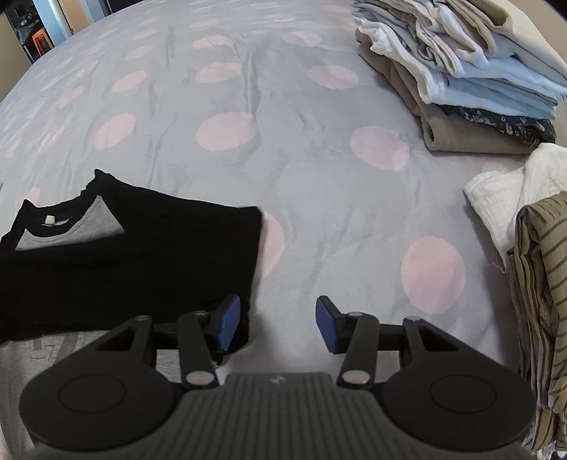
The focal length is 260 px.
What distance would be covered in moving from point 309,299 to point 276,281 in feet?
0.10

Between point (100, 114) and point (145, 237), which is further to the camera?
point (100, 114)

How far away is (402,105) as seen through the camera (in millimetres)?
298

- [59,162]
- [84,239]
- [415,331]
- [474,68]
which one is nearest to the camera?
[415,331]

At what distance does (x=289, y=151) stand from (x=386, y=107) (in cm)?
15.6

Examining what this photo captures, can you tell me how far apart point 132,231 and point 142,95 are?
0.860 feet

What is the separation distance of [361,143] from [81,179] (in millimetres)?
348

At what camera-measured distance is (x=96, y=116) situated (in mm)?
324

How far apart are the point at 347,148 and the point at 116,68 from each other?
0.51 meters

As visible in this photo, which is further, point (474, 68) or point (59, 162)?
point (59, 162)

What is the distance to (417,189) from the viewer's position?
24.4cm

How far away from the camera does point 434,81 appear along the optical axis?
20.2cm

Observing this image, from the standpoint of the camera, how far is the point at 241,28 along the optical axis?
0.42 m

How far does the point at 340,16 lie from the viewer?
43.8 cm

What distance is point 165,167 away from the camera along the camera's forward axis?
0.27 metres

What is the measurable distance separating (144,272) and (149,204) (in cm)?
7.0

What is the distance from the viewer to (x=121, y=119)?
0.31m

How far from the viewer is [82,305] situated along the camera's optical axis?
187mm

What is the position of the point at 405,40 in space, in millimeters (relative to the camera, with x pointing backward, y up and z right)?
(-222, 235, 151)

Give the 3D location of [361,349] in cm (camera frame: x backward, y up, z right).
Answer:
(-6.9, -3.2, 2.4)

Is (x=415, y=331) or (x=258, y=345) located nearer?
(x=415, y=331)

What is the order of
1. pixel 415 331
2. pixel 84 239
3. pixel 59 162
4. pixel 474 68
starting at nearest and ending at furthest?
pixel 415 331, pixel 474 68, pixel 84 239, pixel 59 162

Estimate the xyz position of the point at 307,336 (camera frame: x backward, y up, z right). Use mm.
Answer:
(-194, -76, 22)
